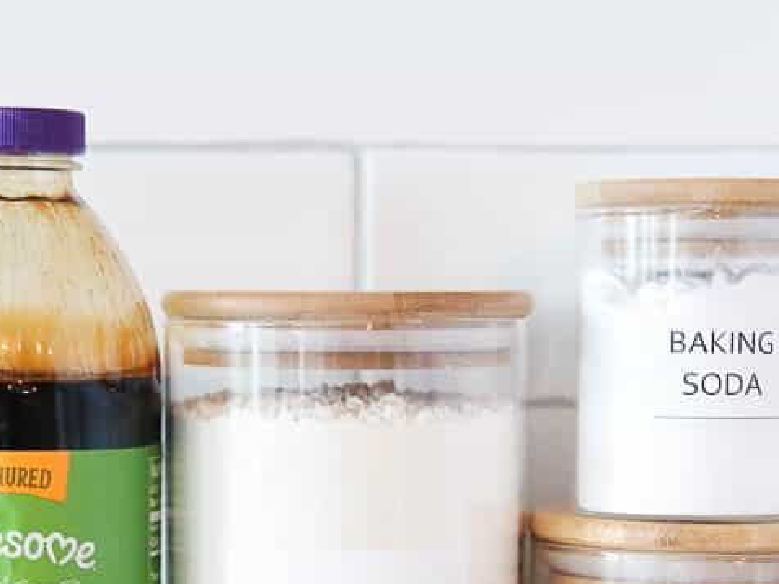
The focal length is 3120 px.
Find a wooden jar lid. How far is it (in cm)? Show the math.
Position in the image: (347, 307)
Opposite edges: (163, 307), (530, 307)
Apparent span = 530 - 163 = 367 px
Real span ~ 9.9 cm
Distance from the camera = focal length * real span / apparent span = 3120 * 9.9 / 367 = 84.2 cm
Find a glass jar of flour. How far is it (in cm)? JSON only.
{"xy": [343, 535], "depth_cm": 83.9}
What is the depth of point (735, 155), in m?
0.93
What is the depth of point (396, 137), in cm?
93.0
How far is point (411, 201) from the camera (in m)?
0.93
